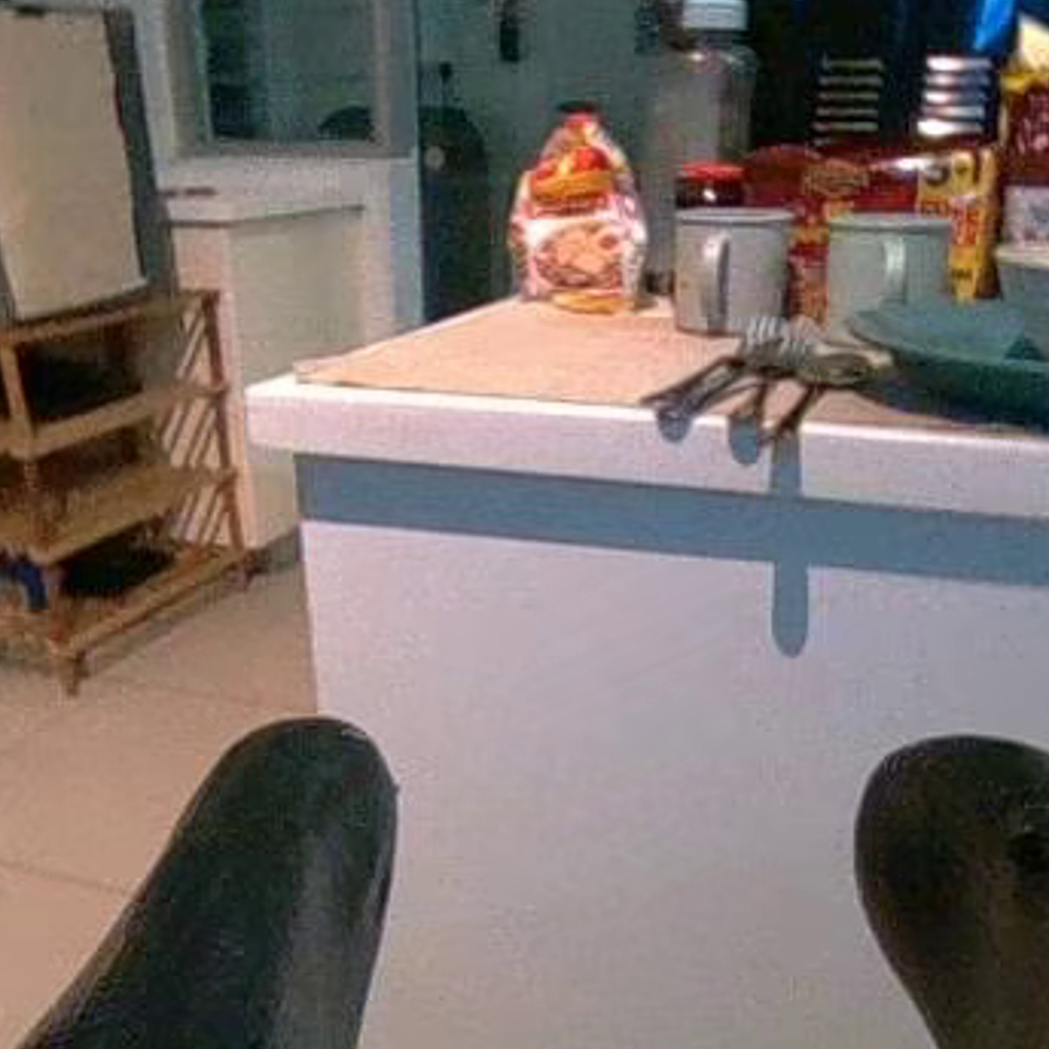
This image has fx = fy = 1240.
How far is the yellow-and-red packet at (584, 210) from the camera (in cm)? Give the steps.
Real size ≈ 9.6 cm
Endpoints: (511, 222), (638, 202)
Size in pixels = √((638 − 511)² + (222 − 202)²) = 129 px
Depth = focal length × real size / size in pixels = 1240 × 9.6 / 129 = 92.3 cm
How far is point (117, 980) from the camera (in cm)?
6.6
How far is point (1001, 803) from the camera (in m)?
0.085
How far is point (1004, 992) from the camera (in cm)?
8.2
